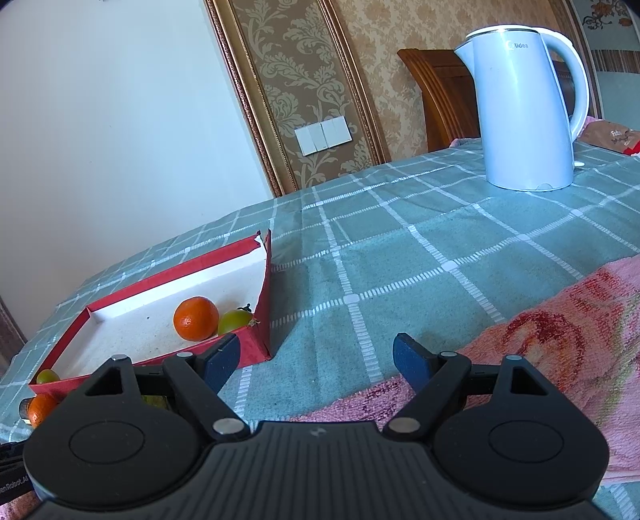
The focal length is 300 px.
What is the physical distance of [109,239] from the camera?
2.661 ft

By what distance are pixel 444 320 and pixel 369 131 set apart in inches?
34.32

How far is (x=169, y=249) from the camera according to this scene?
1.985 feet

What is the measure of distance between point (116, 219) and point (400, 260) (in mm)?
911

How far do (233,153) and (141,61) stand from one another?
0.468 m

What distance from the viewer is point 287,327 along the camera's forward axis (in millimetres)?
234

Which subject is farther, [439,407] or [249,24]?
[249,24]

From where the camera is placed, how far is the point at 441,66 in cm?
87.5

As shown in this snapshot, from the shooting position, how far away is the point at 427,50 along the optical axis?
875mm

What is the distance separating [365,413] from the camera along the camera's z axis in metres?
0.131

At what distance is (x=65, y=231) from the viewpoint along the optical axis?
0.739m

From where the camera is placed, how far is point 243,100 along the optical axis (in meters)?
0.740

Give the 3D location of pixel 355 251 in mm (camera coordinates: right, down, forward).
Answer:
(41, -16, 314)

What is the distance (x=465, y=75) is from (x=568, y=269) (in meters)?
1.136

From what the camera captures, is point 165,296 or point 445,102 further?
point 445,102

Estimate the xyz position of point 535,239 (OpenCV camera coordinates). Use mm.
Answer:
(202, -26, 222)

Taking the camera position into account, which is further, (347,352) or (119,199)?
(119,199)
